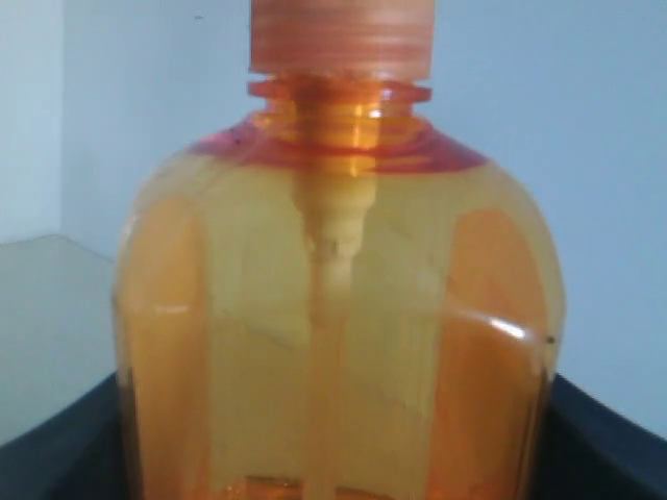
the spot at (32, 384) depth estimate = 58.8 centimeters.
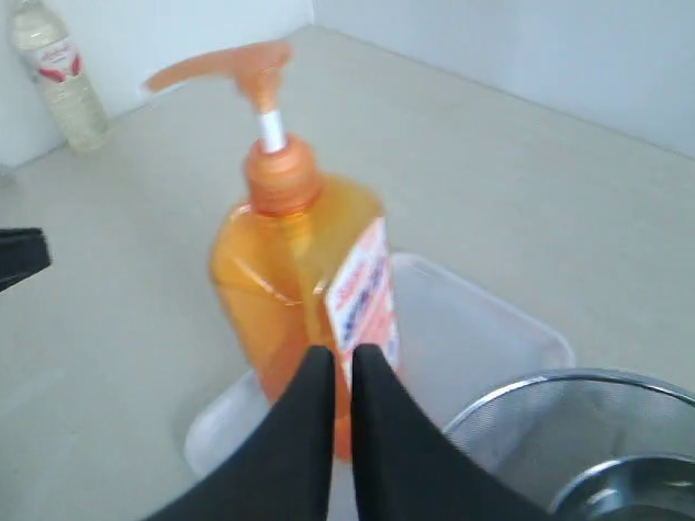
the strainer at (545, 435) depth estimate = 36.0 centimeters.
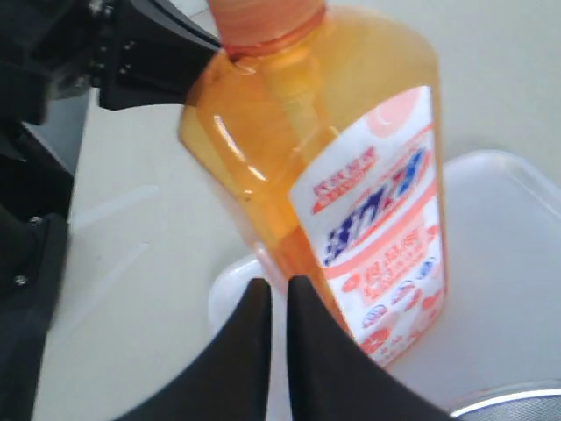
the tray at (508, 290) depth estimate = 27.1 centimeters.
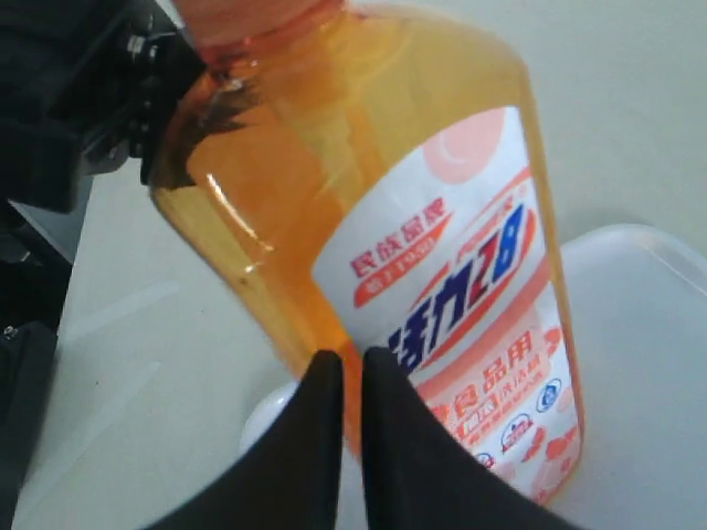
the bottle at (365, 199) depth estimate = 11.0 centimeters.
